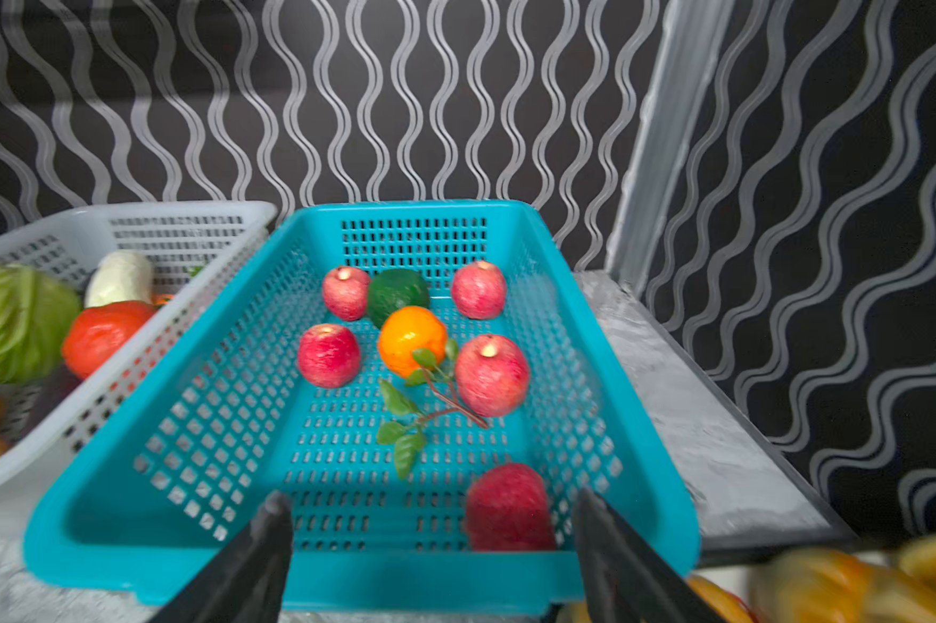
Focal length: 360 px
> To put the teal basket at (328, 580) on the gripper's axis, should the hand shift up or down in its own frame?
down
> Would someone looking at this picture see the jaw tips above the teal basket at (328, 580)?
yes
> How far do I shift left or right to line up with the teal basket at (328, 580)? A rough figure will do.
left: 0.03 meters
